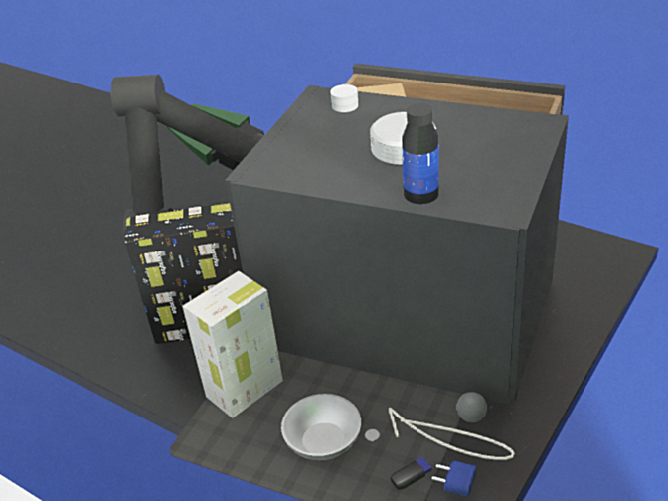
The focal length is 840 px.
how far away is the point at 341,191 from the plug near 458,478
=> Between the plug near 458,478 and the point at 341,191, the distance is 15.0 in.
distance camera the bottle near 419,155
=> The bottle near 419,155 lies at roughly 37.9 in from the camera.
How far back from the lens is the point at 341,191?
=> The point at 341,191 sits 41.0 in from the camera.
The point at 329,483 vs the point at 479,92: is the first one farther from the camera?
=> nope
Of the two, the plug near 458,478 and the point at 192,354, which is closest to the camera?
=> Depth-wise, of the plug near 458,478 and the point at 192,354, the nearer is the plug near 458,478.
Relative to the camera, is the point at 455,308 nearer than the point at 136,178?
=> yep
